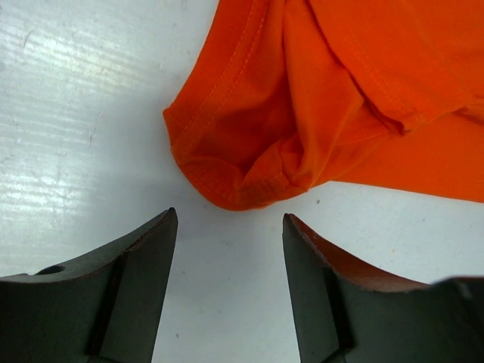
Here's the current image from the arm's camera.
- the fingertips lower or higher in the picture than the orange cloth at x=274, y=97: Lower
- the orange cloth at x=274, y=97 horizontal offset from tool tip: Right 2.6 cm
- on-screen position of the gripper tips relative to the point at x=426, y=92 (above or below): Below
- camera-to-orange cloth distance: 18.4 cm
